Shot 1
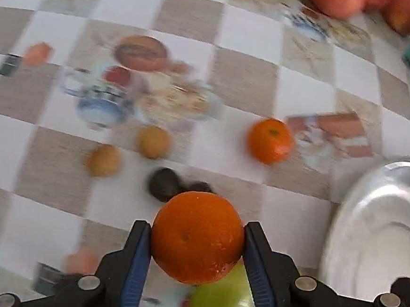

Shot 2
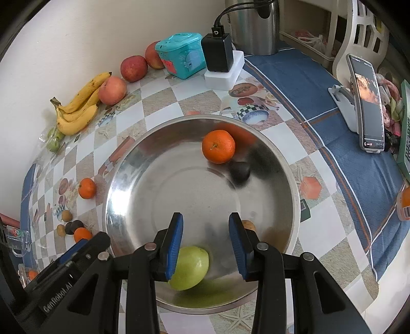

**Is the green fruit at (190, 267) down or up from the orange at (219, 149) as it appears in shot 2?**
down

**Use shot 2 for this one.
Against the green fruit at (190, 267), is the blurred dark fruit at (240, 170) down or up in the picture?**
up

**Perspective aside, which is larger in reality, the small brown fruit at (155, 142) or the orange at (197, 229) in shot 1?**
orange

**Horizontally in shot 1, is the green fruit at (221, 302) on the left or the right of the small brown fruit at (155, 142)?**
right

